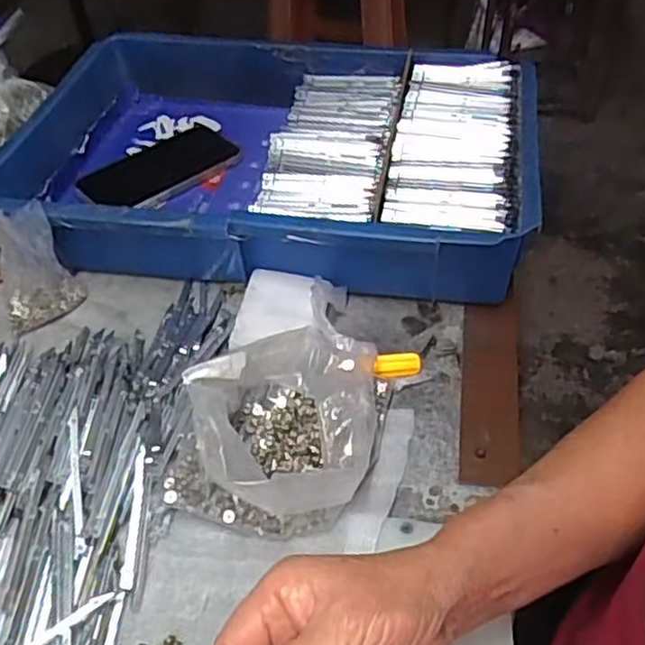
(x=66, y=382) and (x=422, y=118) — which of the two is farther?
(x=422, y=118)

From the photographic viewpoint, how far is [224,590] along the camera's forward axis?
387mm

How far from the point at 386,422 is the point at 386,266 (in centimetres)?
11.7

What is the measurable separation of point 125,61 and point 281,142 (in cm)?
23.7

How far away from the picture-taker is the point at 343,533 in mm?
398

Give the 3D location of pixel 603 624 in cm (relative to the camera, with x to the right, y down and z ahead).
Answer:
(12.9, 13.8, 30.6)

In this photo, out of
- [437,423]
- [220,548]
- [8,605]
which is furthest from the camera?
[437,423]

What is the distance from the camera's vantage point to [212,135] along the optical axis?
0.686 meters

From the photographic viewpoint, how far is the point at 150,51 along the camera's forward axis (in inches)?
27.27

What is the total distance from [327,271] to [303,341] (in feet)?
0.292

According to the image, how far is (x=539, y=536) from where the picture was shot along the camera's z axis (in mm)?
316

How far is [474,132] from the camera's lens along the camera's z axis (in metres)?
0.555

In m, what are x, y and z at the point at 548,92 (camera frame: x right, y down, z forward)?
(0.573, -0.582, 1.709)

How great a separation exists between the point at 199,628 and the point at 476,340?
0.877 feet

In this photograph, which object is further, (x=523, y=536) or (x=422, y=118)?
(x=422, y=118)

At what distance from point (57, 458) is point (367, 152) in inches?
13.24

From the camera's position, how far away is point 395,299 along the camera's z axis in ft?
1.744

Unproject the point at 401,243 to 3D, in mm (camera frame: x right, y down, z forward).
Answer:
(55, -55, 471)

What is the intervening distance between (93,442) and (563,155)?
1.566 metres

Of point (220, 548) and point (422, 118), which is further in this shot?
point (422, 118)

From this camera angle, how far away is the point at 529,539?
0.314 m

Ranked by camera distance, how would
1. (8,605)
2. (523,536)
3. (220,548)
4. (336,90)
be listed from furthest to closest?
1. (336,90)
2. (220,548)
3. (8,605)
4. (523,536)

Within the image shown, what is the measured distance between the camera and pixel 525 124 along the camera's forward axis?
1.827 feet
